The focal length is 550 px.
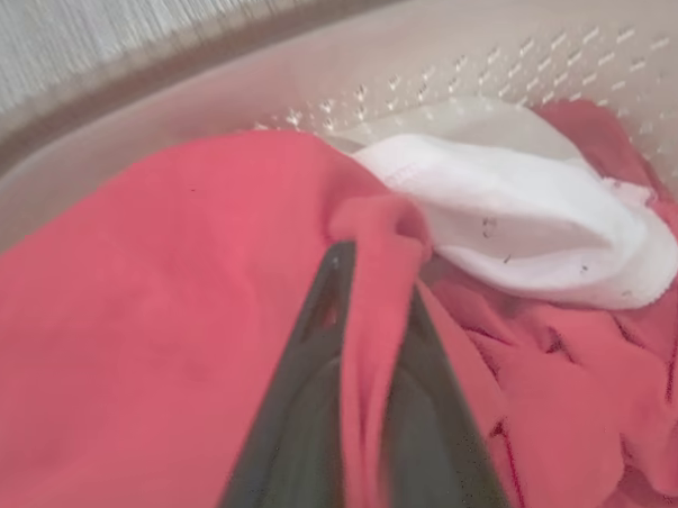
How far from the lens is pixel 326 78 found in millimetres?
180

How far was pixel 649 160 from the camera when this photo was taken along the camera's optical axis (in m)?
0.223

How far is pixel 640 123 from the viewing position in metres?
0.214

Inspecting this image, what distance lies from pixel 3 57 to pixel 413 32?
0.273 metres

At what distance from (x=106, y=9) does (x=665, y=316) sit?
33.6cm

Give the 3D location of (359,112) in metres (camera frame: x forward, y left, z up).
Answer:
(0.199, -0.007, 0.052)

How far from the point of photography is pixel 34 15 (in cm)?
32.7

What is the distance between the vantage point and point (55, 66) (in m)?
0.323

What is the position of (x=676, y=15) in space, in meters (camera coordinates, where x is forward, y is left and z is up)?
(0.170, -0.114, 0.081)

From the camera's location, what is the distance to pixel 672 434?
0.170m

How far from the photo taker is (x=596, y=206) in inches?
6.16

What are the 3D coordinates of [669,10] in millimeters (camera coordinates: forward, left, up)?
(169, -111, 82)

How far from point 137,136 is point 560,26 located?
0.146m

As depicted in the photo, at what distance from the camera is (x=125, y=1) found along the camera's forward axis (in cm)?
32.7

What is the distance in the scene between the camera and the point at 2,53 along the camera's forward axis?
1.066 feet
